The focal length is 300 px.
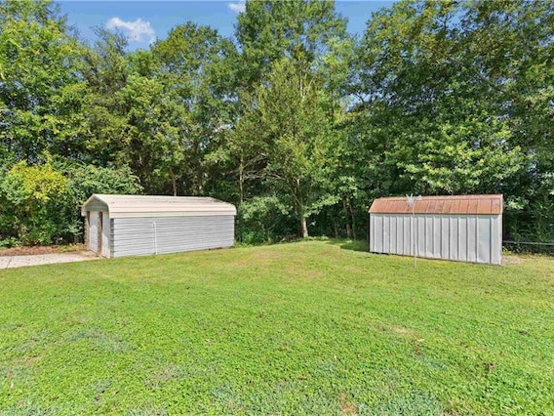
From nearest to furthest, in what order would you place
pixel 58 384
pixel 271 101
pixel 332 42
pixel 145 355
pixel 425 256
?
pixel 58 384
pixel 145 355
pixel 425 256
pixel 271 101
pixel 332 42

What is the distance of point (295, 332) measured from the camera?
11.8 ft

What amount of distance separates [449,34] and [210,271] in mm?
10702

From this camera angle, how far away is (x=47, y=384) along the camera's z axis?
253 cm

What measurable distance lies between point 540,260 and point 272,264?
701cm

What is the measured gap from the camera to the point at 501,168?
9483mm

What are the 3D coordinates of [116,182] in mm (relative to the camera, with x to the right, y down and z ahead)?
(-7147, -1152, 13026)

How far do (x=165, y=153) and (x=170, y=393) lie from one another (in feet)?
45.3

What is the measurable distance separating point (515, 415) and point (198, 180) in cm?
1688

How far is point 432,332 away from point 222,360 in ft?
8.03

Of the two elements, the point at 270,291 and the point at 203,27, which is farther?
the point at 203,27

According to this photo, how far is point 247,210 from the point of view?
13.5 m

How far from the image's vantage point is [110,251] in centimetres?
919

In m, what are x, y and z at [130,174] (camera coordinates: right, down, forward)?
(-6.99, -1.60, 13.96)

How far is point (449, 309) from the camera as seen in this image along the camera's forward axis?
4.43m

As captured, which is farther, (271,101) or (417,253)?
(271,101)

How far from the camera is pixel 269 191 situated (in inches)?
577

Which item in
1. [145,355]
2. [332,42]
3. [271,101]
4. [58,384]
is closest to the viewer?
[58,384]

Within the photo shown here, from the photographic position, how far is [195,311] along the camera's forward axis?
430 centimetres

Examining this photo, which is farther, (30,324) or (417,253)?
(417,253)

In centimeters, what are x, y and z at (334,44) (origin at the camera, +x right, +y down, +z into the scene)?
(282, -818, 1520)

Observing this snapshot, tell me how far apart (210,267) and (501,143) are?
9790 mm

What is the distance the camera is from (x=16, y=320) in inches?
152
